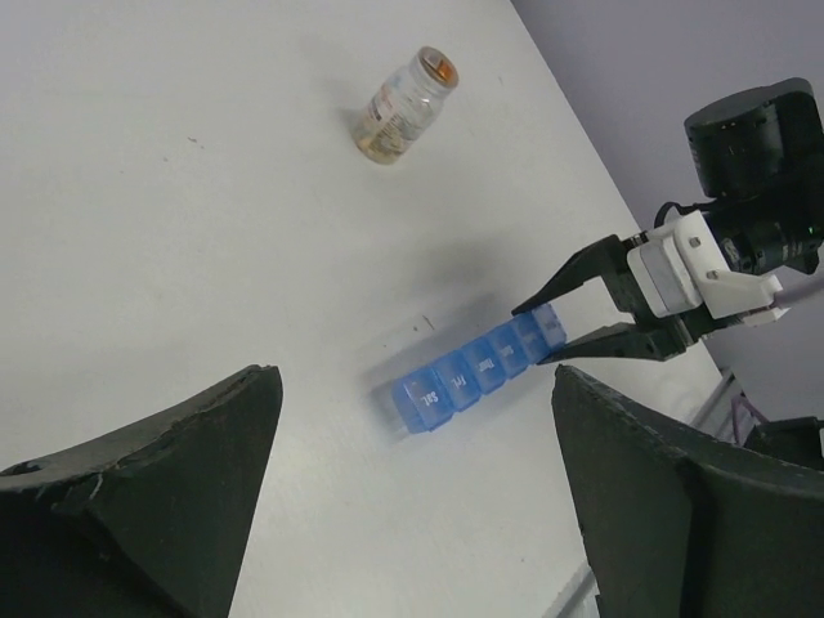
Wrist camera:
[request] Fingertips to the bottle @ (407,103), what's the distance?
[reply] 312 mm
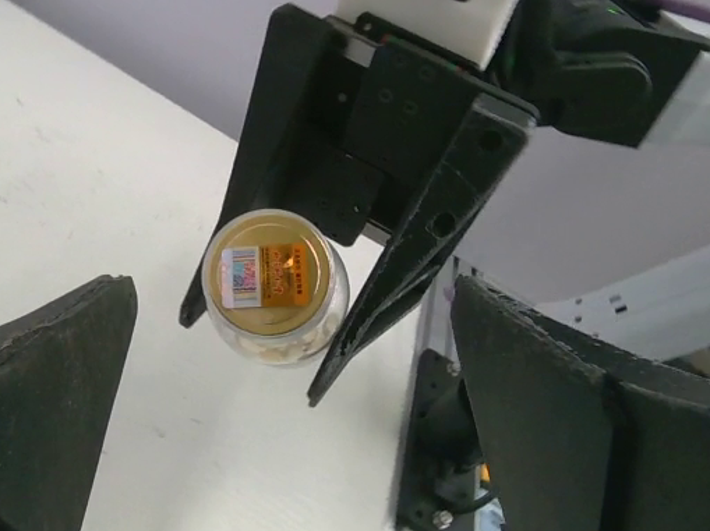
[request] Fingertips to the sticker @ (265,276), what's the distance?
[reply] 14 mm
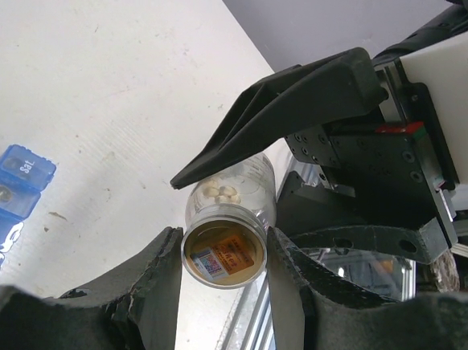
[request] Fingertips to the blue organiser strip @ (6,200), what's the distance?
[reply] 203 mm
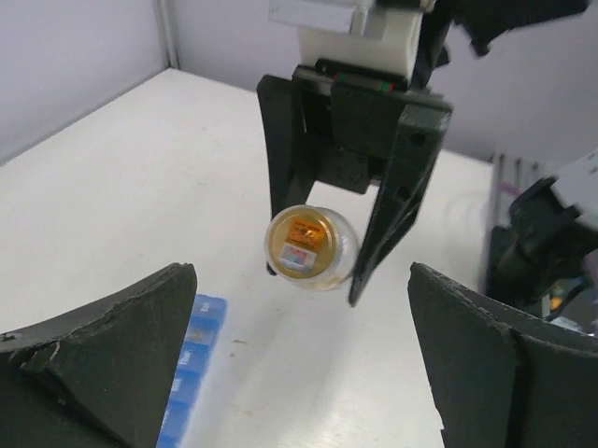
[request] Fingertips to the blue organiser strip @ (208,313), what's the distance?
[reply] 269 mm
